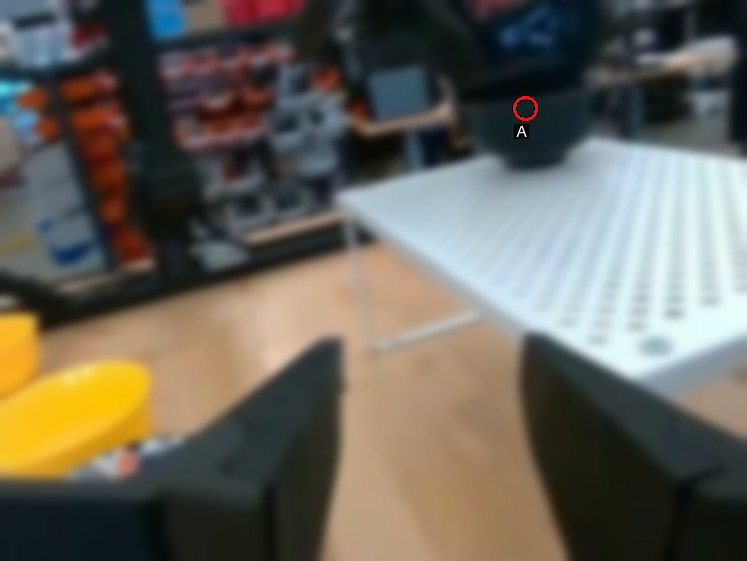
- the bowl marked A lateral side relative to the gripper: right
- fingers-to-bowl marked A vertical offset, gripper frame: 0.01 m up
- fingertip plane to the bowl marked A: 0.30 m
